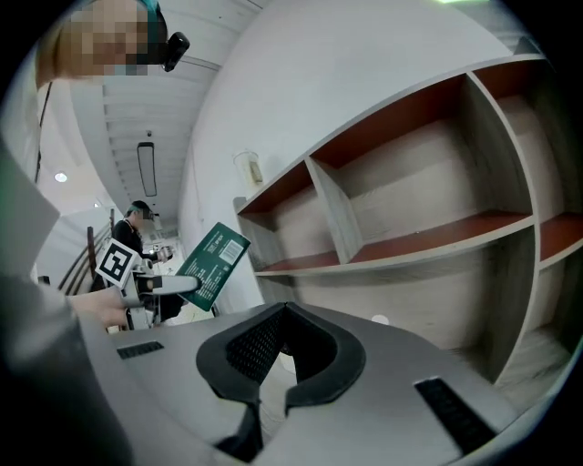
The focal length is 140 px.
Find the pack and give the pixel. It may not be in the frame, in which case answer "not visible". (211,265)
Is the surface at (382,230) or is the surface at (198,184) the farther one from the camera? The surface at (198,184).
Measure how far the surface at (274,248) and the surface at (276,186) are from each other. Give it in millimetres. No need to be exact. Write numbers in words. Two hundred fifty-five millimetres.
